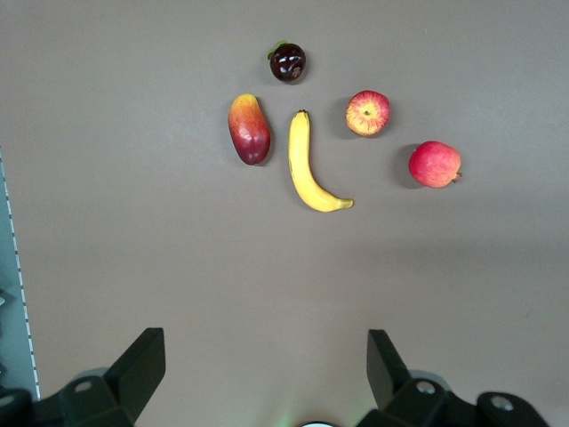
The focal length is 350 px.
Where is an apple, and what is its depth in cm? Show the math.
Pixel: (368, 108)
Opposite edges: (368, 90), (368, 135)
Span in pixels = 135 - 90 = 45 px
True span ≈ 7.1 cm
Depth = focal length × true span / span in pixels = 350 × 7.1 / 45 = 55.2 cm
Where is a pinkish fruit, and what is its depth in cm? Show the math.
Pixel: (433, 162)
Opposite edges: (435, 141), (435, 187)
Span in pixels = 187 - 141 = 46 px
True span ≈ 7.2 cm
Depth = focal length × true span / span in pixels = 350 × 7.2 / 46 = 54.8 cm
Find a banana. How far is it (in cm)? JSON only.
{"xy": [313, 195], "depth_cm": 61.2}
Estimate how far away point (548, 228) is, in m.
0.604
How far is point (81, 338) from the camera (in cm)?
76.8
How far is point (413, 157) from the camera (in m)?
0.569
